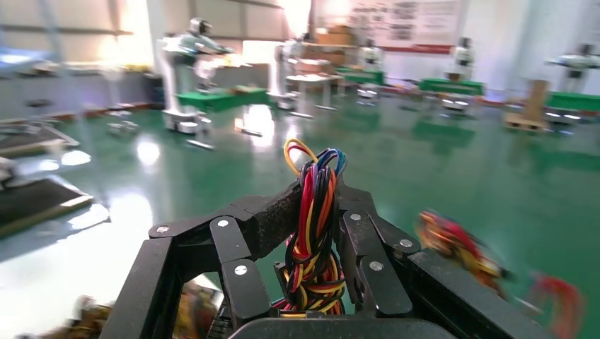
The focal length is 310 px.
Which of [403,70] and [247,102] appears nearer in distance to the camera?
[247,102]

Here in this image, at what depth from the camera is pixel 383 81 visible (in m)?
6.062

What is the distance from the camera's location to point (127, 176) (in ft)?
9.607

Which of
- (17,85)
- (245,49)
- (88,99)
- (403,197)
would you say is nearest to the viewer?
(403,197)

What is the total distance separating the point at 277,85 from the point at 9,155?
4.295 meters

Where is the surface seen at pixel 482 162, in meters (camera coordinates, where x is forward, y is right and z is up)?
(3.242, 1.911, 0.116)

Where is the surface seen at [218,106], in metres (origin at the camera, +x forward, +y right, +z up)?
(3.472, -0.935, 0.745)

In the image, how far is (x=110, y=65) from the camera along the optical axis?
4.394m

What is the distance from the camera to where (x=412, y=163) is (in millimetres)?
3242

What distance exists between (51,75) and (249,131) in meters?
2.434

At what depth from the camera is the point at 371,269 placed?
0.088m

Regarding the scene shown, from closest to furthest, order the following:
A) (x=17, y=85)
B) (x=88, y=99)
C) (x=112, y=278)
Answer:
(x=112, y=278) < (x=17, y=85) < (x=88, y=99)

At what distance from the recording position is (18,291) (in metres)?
0.855

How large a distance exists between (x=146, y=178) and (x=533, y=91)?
5.229 meters

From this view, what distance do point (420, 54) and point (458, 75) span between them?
0.828 m

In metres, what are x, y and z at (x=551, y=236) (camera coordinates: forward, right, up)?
(2.121, 1.732, -0.440)

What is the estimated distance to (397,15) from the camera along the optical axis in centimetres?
568.1

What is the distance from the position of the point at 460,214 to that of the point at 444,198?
0.244 m

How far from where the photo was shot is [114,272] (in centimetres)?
90.6

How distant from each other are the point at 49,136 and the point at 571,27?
6343 millimetres

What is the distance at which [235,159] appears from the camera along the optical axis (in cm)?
329.4

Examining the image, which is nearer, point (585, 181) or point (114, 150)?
point (585, 181)

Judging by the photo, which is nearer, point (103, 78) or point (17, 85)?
point (17, 85)
